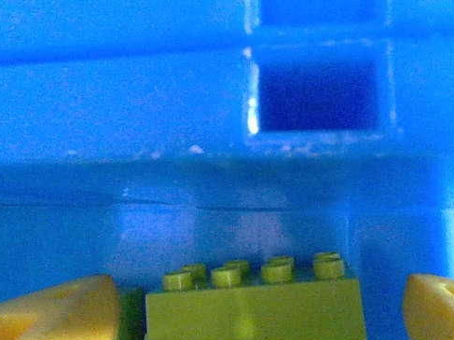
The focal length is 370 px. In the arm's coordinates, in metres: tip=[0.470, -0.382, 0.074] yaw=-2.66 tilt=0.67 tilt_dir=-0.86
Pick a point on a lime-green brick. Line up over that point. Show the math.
Lime-green brick: pixel (254, 310)
Spot straight below the gripper: (266, 289)
Error right in the picture ≈ -0.003 m
Error up in the picture ≈ -0.006 m
Picture right, in the arm's axes = (cos(yaw), sin(yaw)) = (cos(-2.66), sin(-2.66)) = (-0.886, -0.463)
Picture up, in the arm's axes = (-sin(yaw), cos(yaw)) = (0.463, -0.886)
Move = error right * picture right + error up * picture up = -0.003 * (-0.886, -0.463) + (-0.006) * (0.463, -0.886) = (0.000, 0.007) m
Goal = tip + move = (0.470, -0.382) + (0.000, 0.007) = (0.470, -0.375) m
Length of the move = sqrt(0.000^2 + 0.007^2) = 0.007 m
Lined up before the move (within 0.02 m)? 0.007 < 0.02, so yes
